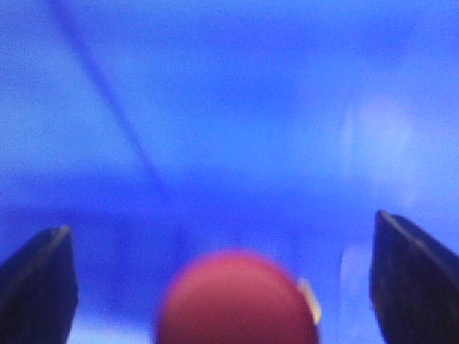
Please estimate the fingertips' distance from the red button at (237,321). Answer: Looks like 19 millimeters.
